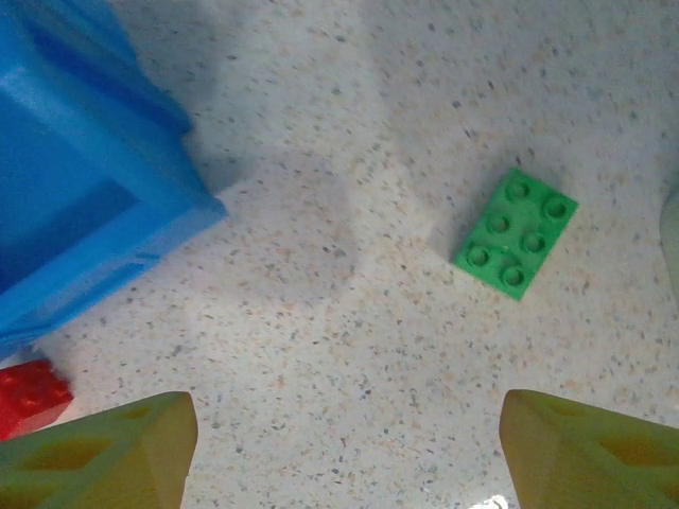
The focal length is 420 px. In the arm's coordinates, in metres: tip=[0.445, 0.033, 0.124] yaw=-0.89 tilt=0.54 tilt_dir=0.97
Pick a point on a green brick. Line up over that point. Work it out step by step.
Green brick: at (517, 233)
Going straight down, the gripper lands at: (384, 342)
Error right in the picture ≈ 0.058 m
Error up in the picture ≈ 0.049 m
Picture right, in the arm's axes = (cos(yaw), sin(yaw)) = (cos(-0.89), sin(-0.89)) = (0.629, -0.777)
Picture up, in the arm's axes = (-sin(yaw), cos(yaw)) = (0.777, 0.629)
Move = error right × picture right + error up × picture up = 0.058 × (0.629, -0.777) + 0.049 × (0.777, 0.629) = (0.075, -0.014) m
Target = tip + move = (0.445, 0.033) + (0.075, -0.014) = (0.520, 0.019) m
Length of the move = √(0.075² + (-0.014)²) = 0.076 m
Already lined up (within 0.02 m)? 0.076 ≥ 0.02, so no
